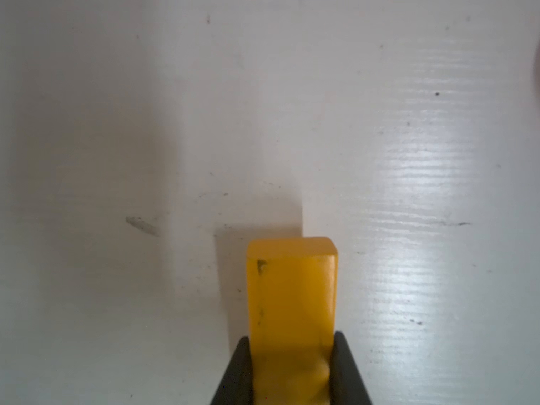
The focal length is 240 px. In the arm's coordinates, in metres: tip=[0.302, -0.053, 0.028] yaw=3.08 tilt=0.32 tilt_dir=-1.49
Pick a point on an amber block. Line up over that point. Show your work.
Amber block: pixel (292, 293)
Going straight down, the gripper lands at: (284, 347)
Offset right in the image ≈ 0.002 m
Offset up in the image ≈ 0.028 m
Image right, in the arm's axes = (cos(yaw), sin(yaw)) = (cos(3.08), sin(3.08)) = (-0.998, 0.062)
Image up, in the arm's axes = (-sin(yaw), cos(yaw)) = (-0.062, -0.998)
Move = offset right × image right + offset up × image up = 0.002 × (-0.998, 0.062) + 0.028 × (-0.062, -0.998) = (-0.004, -0.028) m
Goal = tip + move = (0.302, -0.053) + (-0.004, -0.028) = (0.298, -0.081) m
Distance to move = √((-0.004)² + (-0.028)²) = 0.028 m
Lined up to begin with (within 0.02 m)? 0.028 ≥ 0.02, so no
